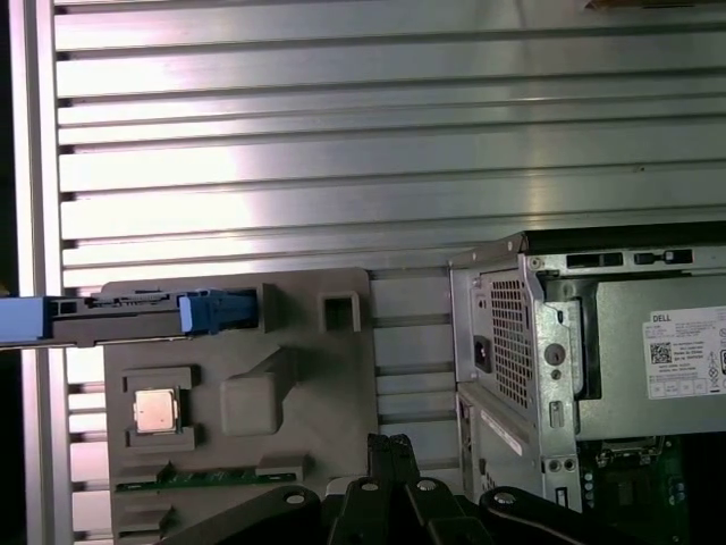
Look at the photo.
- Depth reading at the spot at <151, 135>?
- Depth: 0.373 m.
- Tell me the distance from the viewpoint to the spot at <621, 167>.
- Looks like 0.379 m.
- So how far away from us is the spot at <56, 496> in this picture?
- I'd say 0.360 m.
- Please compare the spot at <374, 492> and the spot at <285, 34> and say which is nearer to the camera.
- That's the spot at <374, 492>.
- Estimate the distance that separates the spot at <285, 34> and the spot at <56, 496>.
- Straight line: 0.425 m.
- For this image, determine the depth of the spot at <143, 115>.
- Close to 0.373 m.
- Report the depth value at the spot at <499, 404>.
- I'd estimate 0.287 m.
